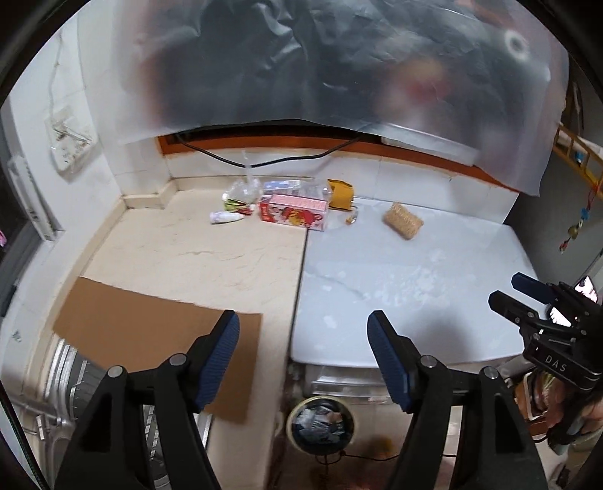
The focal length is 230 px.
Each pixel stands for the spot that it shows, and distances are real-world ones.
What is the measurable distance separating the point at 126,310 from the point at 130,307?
1.0cm

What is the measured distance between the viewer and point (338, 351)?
303 mm

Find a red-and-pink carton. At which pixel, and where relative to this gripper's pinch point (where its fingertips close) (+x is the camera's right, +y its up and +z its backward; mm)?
(292, 213), offset (-15, 116, -311)

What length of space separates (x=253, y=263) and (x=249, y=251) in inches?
1.21

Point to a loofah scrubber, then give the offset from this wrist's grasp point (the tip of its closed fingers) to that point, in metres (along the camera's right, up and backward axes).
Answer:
(403,225), offset (0.206, 0.095, -0.302)

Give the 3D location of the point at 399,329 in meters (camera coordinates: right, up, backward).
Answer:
(0.150, -0.111, -0.320)

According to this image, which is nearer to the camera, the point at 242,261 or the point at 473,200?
the point at 242,261

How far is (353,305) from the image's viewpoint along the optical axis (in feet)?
1.147

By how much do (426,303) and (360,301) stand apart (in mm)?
118

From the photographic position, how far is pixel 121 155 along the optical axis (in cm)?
41.5

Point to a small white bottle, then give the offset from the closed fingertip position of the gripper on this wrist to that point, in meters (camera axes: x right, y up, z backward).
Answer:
(222, 217), offset (-0.161, 0.115, -0.330)

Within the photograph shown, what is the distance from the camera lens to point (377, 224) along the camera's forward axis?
0.471 meters

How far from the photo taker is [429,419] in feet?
0.153

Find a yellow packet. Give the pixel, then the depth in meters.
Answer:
(341, 194), 0.466 meters

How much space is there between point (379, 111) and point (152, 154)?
51.8 centimetres

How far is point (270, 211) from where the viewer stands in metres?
0.450

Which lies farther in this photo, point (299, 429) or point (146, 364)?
point (299, 429)

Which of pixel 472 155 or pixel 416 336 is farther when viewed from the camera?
pixel 472 155

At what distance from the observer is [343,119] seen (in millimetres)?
361

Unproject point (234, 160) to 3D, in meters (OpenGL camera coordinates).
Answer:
(-0.153, 0.219, -0.489)

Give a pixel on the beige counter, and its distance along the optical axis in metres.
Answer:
[196,260], 0.406 metres

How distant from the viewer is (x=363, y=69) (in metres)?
0.287
